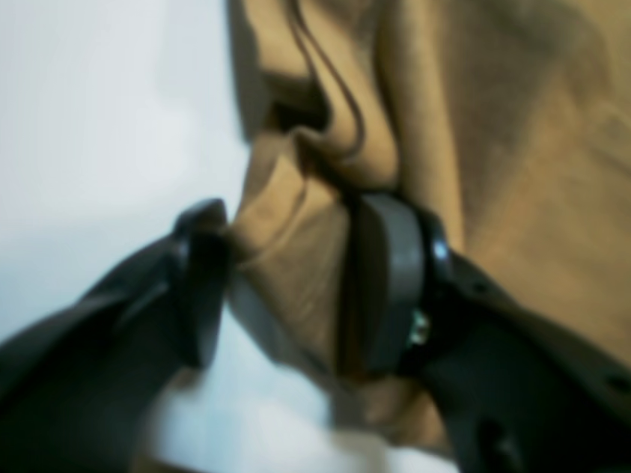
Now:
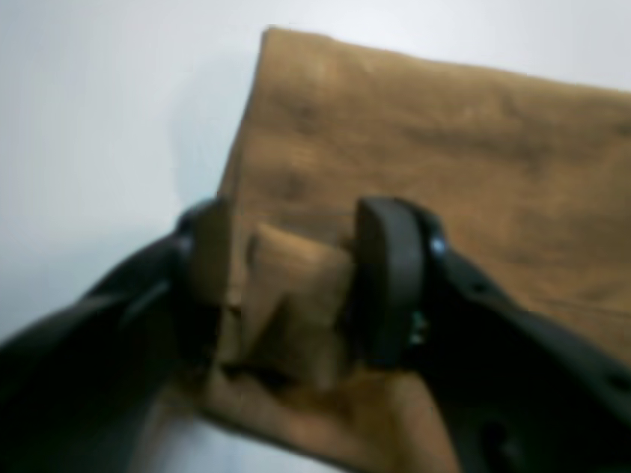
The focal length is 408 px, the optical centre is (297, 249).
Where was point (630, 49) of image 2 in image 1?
out of view
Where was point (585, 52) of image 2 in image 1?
out of view
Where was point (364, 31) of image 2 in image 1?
out of view
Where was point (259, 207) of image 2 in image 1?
moved
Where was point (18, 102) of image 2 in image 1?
out of view
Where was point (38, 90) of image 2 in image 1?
out of view
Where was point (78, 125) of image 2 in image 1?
out of view
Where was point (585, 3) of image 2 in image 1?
out of view
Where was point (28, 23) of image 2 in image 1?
out of view
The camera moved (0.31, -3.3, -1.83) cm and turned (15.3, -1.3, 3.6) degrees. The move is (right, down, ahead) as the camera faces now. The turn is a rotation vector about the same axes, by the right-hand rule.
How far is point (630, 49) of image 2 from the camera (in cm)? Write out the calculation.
In image 1: out of view, so can't triangulate
Depth: about 13.4 cm
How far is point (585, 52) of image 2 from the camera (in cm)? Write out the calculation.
In image 1: out of view, so can't triangulate
Depth: about 13.5 cm
